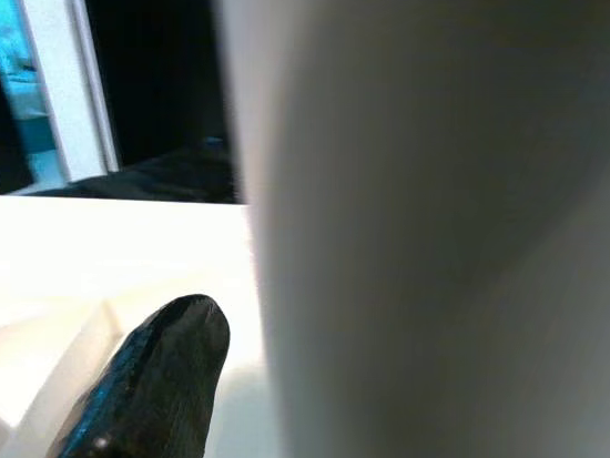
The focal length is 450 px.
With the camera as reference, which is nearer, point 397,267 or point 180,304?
point 397,267

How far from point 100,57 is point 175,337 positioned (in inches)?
35.05

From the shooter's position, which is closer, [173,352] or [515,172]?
[515,172]

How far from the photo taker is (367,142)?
0.047m

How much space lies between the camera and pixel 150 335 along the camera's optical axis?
7.0cm

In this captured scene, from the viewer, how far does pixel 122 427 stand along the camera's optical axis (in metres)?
0.061

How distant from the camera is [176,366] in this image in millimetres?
67

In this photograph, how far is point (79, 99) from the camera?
84.1cm

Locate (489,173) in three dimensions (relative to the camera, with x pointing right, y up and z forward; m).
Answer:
(0.018, 0.006, 0.045)

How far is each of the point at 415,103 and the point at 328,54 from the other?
0.077 ft

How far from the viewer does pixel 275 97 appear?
0.261 feet

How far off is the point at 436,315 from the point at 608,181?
2.3 centimetres

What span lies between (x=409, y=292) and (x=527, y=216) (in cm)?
1.4

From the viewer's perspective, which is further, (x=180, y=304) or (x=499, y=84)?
(x=180, y=304)

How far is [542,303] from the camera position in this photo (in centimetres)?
5.0

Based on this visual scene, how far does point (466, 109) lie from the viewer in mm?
50

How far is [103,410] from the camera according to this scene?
0.203 feet

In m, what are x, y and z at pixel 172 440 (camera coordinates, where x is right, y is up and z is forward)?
(-0.019, -0.031, 0.064)

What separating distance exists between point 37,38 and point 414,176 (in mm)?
985

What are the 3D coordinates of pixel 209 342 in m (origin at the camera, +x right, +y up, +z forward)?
(-0.016, -0.019, 0.075)
